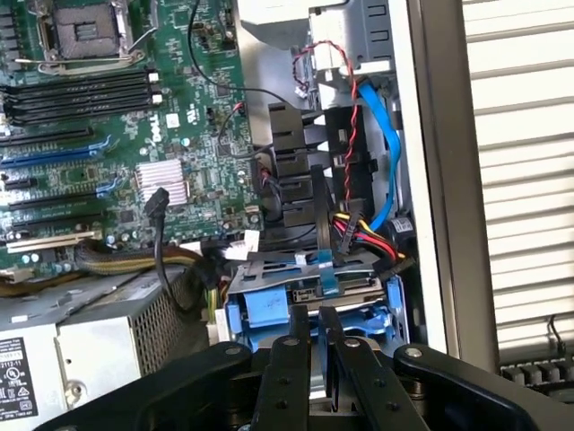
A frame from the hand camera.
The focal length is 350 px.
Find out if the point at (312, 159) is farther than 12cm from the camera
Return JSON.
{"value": true}
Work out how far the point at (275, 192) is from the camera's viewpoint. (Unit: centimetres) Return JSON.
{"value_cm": 35}
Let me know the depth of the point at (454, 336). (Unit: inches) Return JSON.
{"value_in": 9}
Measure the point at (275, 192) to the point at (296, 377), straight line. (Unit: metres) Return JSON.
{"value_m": 0.27}
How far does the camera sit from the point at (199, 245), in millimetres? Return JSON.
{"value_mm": 312}
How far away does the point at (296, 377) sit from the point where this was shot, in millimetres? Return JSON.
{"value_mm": 87}
